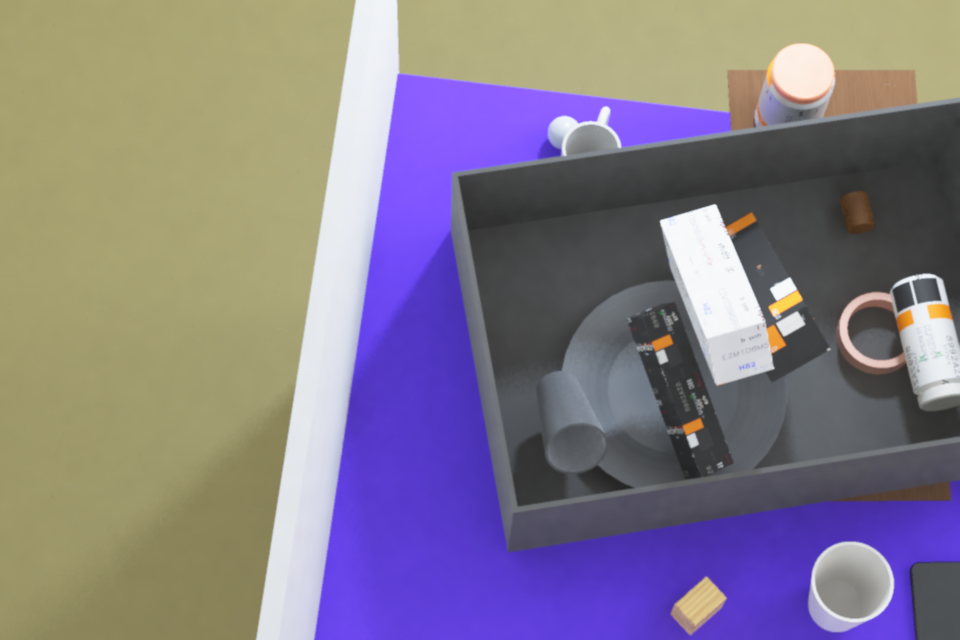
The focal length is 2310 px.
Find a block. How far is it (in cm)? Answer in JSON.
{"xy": [698, 605], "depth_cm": 255.1}
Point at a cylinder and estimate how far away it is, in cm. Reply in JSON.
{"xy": [857, 212], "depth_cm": 273.3}
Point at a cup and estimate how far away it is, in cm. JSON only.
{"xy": [569, 425], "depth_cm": 253.4}
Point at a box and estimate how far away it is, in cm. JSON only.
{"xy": [680, 390], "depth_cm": 258.9}
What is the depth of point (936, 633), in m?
2.589
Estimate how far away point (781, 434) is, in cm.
267.1
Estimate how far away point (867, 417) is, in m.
2.680
